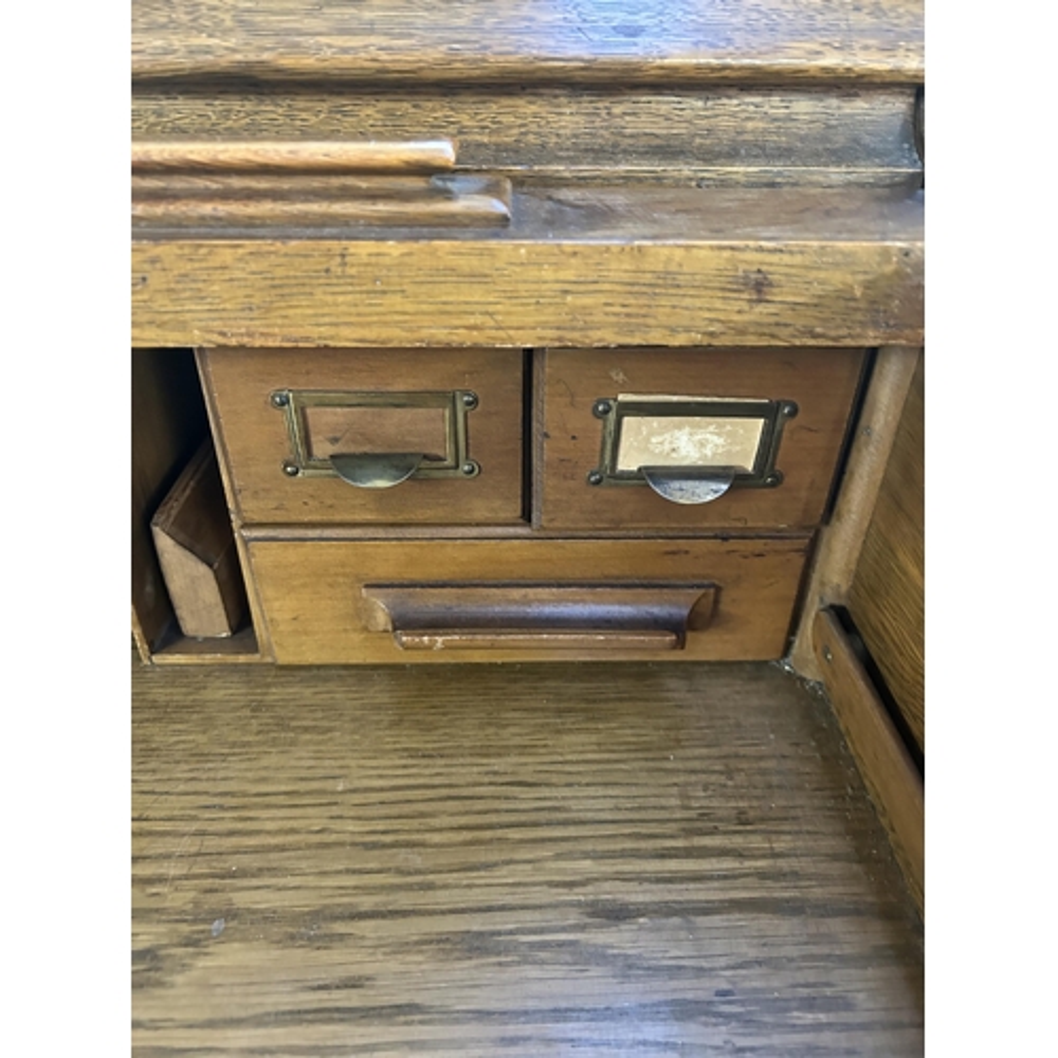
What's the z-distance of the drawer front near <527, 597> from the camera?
~65.3 centimeters
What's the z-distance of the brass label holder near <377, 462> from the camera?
~59.5 centimeters
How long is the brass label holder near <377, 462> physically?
~7.0 centimeters
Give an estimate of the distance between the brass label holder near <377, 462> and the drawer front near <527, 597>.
~10.0 centimeters
